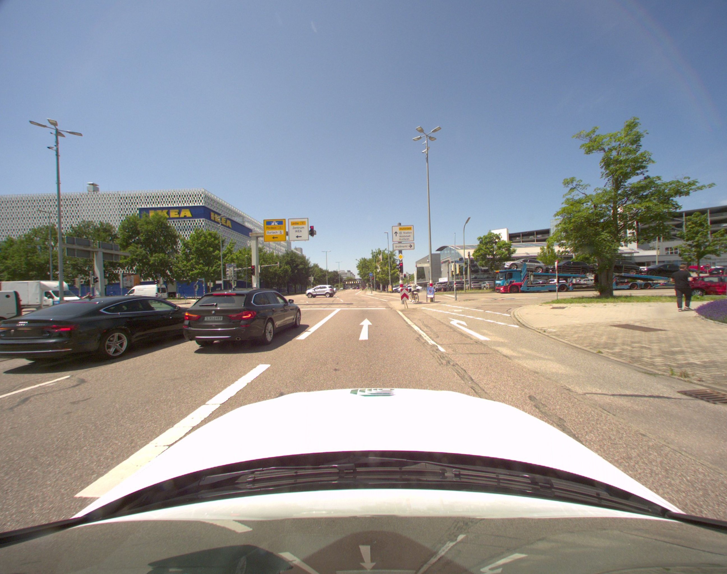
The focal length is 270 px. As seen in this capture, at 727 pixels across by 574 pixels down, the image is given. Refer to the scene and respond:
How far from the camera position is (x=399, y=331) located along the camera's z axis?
362 inches

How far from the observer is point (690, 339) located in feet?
22.0

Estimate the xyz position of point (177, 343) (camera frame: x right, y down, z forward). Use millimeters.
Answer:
(-5433, 1627, 7757)

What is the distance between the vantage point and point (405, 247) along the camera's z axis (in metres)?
21.1

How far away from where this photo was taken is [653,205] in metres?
15.3

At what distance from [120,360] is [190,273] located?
5818cm

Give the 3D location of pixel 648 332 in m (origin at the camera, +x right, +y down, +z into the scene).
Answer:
(7.83, 1.31, 7.61)

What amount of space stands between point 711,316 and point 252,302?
13559mm

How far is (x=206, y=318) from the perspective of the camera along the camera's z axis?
6167 mm

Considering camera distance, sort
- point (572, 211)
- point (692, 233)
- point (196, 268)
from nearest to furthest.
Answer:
point (572, 211)
point (692, 233)
point (196, 268)

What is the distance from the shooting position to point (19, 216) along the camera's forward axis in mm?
73020

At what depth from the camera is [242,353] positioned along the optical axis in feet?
20.6

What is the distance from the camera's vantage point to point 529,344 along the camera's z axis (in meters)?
7.08

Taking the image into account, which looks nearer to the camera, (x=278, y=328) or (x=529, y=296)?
(x=278, y=328)

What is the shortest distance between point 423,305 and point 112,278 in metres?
74.3

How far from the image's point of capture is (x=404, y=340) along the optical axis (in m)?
7.51

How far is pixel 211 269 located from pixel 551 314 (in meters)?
59.8

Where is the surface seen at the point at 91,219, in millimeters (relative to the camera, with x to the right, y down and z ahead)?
(-74442, -17529, 73129)

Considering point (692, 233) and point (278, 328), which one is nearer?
point (278, 328)

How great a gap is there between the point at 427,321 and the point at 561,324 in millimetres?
4785

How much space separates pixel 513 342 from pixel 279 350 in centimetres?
615

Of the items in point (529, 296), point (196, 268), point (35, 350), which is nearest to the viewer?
point (35, 350)
